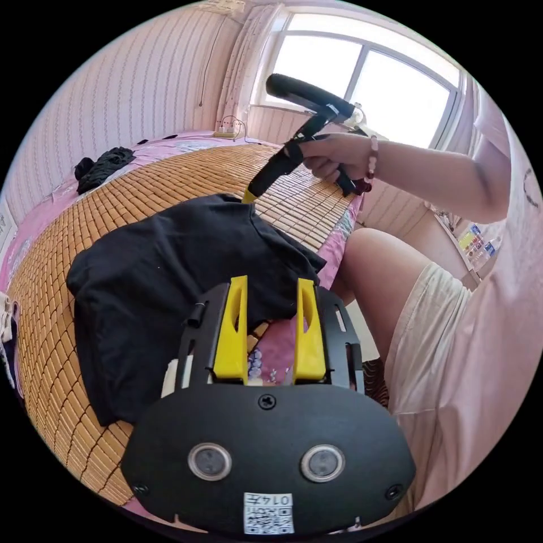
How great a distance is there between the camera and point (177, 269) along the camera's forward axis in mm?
206

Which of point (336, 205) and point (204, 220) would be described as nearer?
point (204, 220)

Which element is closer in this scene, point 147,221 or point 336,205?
point 147,221

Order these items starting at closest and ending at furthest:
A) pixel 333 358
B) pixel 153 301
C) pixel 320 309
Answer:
pixel 333 358 → pixel 320 309 → pixel 153 301

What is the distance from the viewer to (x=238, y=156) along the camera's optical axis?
616mm

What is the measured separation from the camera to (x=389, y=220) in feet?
4.10

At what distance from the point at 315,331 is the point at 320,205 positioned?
0.45 metres

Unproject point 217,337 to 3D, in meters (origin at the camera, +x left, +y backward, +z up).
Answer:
(0.028, -0.073, -0.030)

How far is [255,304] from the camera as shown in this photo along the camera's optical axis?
0.21 m

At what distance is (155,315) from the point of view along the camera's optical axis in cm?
16.2

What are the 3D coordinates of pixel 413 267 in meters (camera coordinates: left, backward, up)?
(-0.246, -0.216, 0.016)

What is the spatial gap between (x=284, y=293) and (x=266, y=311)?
3.8 cm

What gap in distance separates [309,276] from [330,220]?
23.3cm

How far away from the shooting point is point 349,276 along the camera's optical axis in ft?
1.16

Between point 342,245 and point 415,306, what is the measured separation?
9.37 inches

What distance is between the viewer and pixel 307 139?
171mm

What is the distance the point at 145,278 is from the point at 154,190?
33.5 cm

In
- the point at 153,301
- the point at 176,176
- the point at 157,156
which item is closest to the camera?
the point at 153,301

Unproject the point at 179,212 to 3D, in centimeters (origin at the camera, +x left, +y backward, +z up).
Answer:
(17.2, -24.7, 11.8)

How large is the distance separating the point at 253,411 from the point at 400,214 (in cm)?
175.7

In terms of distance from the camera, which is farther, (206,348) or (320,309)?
(320,309)

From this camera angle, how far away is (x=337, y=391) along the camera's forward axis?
0.05 m

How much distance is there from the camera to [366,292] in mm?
294
